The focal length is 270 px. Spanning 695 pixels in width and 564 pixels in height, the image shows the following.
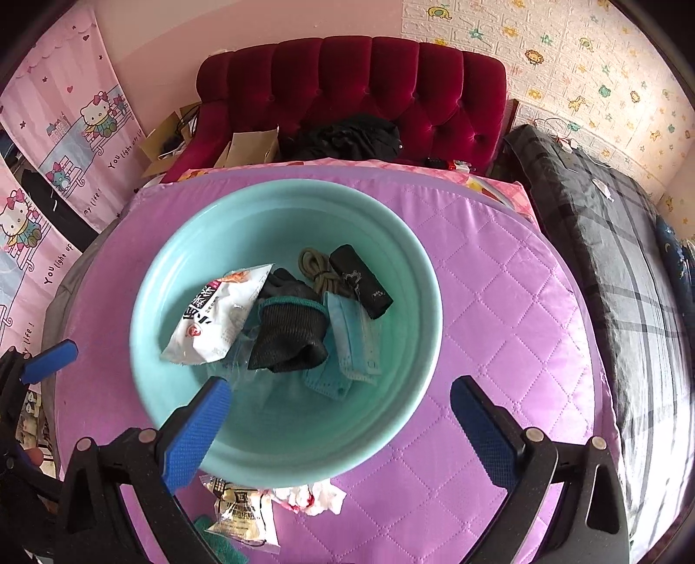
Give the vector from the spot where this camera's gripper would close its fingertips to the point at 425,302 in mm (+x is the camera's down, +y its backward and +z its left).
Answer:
(-35, -61, -59)

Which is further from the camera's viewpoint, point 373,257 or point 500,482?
point 373,257

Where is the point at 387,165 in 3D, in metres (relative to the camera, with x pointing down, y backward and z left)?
(-0.233, -0.416, -0.077)

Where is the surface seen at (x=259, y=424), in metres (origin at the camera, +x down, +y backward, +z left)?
(0.119, -0.228, 0.079)

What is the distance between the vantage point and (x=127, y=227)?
0.359 m

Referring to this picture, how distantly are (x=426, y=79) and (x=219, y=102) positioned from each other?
818 millimetres

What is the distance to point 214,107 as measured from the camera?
79.4cm

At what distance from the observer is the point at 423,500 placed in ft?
0.641

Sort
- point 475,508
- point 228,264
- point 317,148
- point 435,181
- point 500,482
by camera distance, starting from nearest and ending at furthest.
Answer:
1. point 500,482
2. point 475,508
3. point 228,264
4. point 435,181
5. point 317,148

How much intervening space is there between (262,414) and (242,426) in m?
0.026

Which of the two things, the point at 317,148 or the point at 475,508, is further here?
the point at 317,148

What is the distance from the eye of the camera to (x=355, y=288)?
24.3 centimetres

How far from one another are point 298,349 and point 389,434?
8.9 centimetres

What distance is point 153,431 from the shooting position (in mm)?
64

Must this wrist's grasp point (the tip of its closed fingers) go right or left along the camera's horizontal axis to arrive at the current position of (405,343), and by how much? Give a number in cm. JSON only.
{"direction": "right", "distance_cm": 4.7}

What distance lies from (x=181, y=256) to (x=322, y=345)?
0.176 m

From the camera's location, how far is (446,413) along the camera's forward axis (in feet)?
0.760

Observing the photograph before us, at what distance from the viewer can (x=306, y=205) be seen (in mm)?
258

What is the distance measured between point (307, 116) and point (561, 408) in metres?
1.118

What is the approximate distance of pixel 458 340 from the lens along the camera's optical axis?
0.262m

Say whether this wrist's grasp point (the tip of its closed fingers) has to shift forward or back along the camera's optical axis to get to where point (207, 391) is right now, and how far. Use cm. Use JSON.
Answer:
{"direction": "back", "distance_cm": 3.8}

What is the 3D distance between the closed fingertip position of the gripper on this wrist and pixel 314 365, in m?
0.080

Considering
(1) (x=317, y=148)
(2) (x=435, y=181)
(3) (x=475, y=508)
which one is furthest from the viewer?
(1) (x=317, y=148)

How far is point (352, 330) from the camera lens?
22.4cm

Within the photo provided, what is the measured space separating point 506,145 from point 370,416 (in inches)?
53.14

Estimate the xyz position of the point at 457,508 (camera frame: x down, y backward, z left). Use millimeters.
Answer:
(204, -185, -113)

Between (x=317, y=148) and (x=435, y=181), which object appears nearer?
(x=435, y=181)
